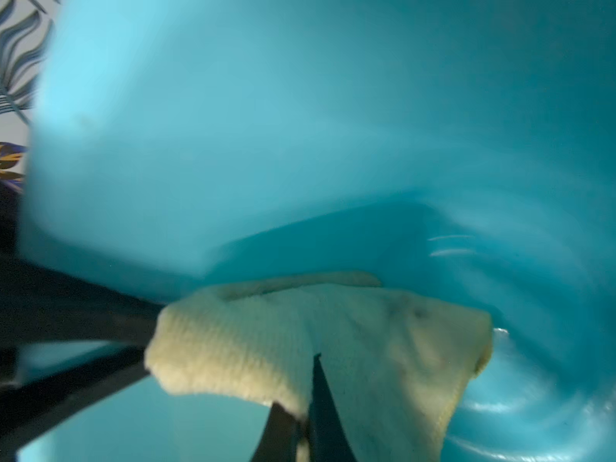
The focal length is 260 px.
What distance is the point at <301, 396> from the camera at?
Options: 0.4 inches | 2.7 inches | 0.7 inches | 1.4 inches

2.7 inches

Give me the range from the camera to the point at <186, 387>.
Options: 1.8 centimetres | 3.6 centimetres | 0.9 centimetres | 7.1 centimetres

7.1 centimetres

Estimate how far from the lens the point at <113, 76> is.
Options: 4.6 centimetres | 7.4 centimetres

4.6 centimetres

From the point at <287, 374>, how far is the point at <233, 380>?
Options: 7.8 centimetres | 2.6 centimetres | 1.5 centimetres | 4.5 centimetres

1.5 centimetres

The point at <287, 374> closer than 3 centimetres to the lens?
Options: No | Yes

No

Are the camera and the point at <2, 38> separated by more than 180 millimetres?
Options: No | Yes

Yes

